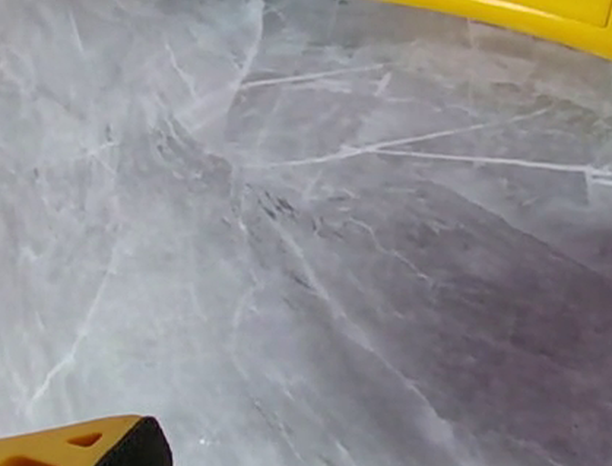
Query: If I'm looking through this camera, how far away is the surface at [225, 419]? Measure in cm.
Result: 21.0
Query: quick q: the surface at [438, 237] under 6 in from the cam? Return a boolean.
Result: False
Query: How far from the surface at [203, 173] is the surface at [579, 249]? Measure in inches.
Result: 5.8
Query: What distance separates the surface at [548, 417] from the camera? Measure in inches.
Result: 6.7
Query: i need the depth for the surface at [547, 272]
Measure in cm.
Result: 18.5
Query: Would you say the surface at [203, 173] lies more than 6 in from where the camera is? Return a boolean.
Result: True
